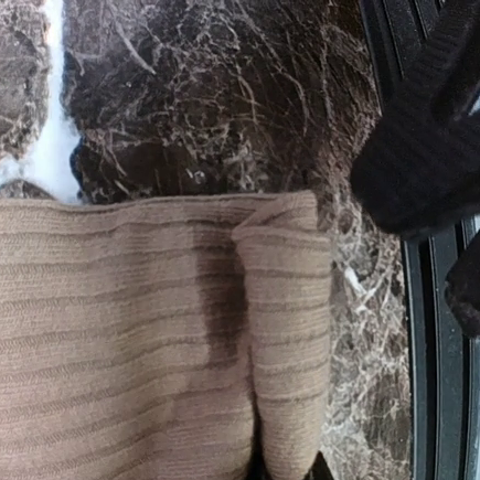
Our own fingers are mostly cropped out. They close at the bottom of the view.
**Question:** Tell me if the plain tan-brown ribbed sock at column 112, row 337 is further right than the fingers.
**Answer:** No.

